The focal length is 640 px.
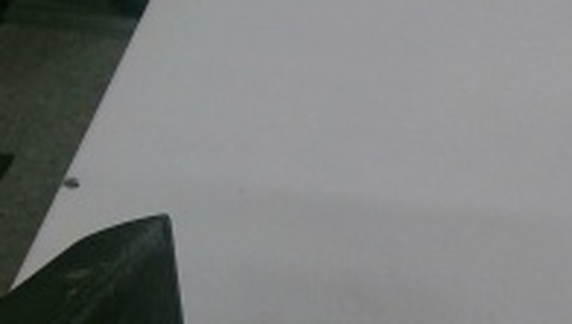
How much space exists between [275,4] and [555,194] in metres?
0.13

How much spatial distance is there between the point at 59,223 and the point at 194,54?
0.08 m

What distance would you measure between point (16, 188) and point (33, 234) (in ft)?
0.33

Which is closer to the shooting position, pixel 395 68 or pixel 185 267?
pixel 185 267

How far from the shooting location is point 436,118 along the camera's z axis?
0.21m

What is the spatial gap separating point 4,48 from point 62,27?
10.9 cm

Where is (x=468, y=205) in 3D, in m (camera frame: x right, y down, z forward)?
(0.054, 0.013, 0.182)

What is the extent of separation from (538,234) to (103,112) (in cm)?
13.7

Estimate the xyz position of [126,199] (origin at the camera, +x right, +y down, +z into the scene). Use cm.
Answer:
(-4.3, 1.1, 18.7)

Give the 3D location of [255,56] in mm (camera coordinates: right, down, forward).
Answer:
(-9, -36, 230)

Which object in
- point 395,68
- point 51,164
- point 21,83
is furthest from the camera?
point 21,83

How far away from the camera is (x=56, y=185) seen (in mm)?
1058

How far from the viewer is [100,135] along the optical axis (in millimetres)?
204

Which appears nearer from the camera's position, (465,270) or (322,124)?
(465,270)

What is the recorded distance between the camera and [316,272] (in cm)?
16.8

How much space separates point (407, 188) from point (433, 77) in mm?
54

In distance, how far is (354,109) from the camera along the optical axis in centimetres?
21.1

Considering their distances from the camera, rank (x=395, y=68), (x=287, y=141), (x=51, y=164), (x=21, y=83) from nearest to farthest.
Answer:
1. (x=287, y=141)
2. (x=395, y=68)
3. (x=51, y=164)
4. (x=21, y=83)

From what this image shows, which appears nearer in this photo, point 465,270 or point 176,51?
point 465,270

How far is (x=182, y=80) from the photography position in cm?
22.2

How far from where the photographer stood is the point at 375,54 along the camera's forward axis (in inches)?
9.12

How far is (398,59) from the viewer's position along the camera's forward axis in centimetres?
23.0

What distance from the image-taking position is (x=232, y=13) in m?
0.25
